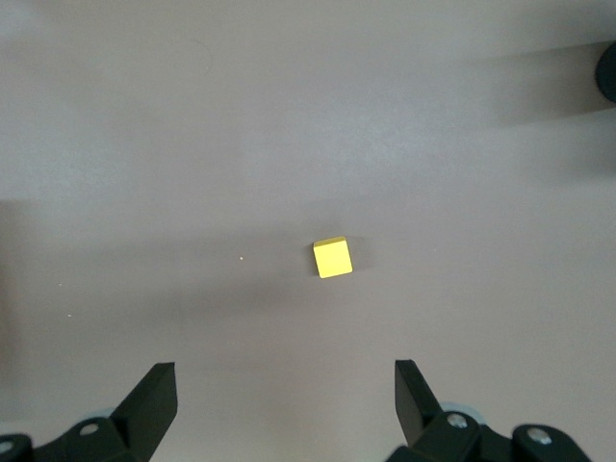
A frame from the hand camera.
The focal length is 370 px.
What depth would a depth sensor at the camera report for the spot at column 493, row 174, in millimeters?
573 mm
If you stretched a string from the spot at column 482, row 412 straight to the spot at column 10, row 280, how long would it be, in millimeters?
837 mm
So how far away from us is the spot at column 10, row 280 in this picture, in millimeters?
627 mm
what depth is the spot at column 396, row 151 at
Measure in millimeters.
574 mm
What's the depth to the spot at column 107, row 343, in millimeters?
638 mm
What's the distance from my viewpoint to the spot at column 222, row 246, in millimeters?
606 mm
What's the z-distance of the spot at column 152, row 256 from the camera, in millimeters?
613 mm
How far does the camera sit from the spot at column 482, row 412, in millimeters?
633 mm
